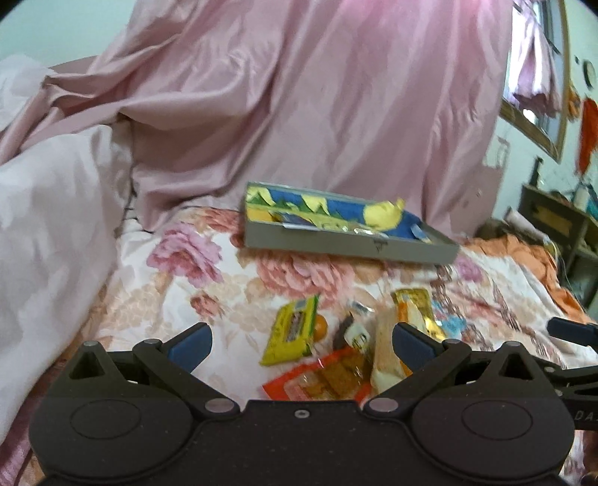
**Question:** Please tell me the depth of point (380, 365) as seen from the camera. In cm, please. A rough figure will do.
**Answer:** That's 26 cm.

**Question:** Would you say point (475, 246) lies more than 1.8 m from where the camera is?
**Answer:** no

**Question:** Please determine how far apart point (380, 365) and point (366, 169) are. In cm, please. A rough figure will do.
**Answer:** Looks like 52 cm.

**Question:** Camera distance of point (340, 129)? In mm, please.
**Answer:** It's 605 mm away.

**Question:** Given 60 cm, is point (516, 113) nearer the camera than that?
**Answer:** no

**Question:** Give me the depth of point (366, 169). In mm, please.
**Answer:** Looks like 655 mm.

